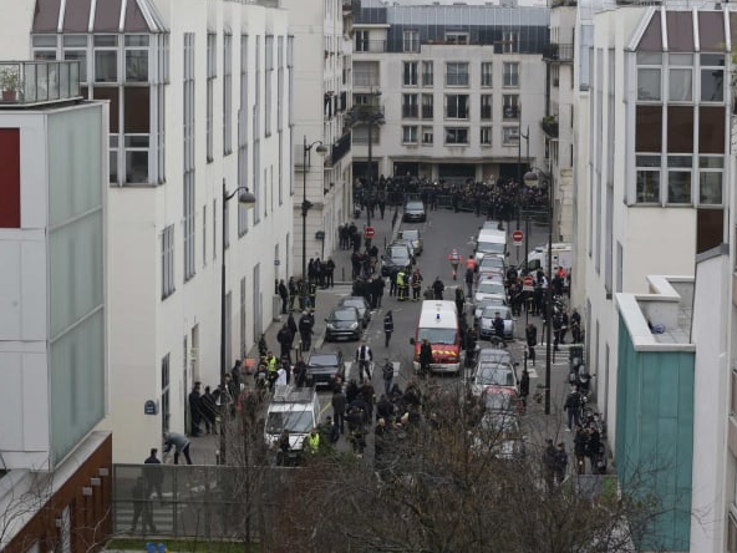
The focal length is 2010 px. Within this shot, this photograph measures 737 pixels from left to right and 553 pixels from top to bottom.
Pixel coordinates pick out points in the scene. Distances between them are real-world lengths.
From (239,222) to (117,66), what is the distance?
49.2 feet

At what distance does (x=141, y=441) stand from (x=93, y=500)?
7.32 m

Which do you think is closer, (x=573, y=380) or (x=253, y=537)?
(x=253, y=537)

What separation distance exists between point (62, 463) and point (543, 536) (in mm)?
11156

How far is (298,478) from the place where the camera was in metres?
32.1

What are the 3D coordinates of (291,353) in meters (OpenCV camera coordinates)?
(-2.21, 2.21, 57.85)

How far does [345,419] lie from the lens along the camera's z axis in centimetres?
4225

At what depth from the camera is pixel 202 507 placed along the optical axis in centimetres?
3422

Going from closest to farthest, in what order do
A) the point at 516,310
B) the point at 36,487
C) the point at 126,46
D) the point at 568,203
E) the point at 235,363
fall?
the point at 36,487 < the point at 126,46 < the point at 235,363 < the point at 516,310 < the point at 568,203

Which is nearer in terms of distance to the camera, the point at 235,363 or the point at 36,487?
the point at 36,487

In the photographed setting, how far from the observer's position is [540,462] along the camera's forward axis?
30130 mm

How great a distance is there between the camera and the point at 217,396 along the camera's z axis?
46.0 metres

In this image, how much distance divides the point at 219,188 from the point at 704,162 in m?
13.4

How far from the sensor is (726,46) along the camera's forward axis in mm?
37051

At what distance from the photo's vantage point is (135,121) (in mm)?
42721

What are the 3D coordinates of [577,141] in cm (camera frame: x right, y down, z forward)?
(663, -429, 6390)

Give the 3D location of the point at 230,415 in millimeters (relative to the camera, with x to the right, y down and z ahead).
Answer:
(-2619, 2643, 38191)

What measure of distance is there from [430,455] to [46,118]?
8.14 meters

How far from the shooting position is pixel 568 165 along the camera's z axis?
77411 millimetres

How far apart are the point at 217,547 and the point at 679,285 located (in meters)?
12.2

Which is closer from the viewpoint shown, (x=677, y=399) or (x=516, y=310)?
(x=677, y=399)

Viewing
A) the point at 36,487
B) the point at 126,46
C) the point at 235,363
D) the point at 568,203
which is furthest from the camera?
the point at 568,203

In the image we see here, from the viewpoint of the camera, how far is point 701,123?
45.3 meters
